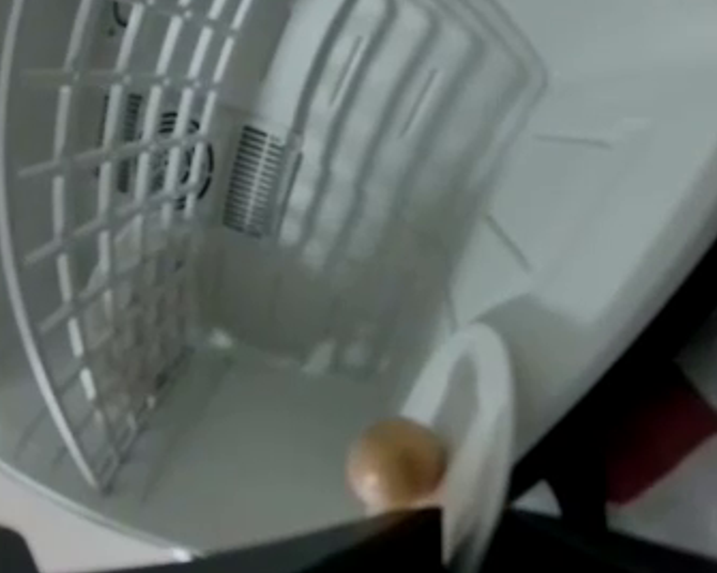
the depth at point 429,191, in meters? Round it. 0.26m
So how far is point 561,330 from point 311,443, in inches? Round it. 10in
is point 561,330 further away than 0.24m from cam no
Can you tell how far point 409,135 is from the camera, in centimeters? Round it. 25cm
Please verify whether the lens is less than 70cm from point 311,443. yes
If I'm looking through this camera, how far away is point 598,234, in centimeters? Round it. 9cm
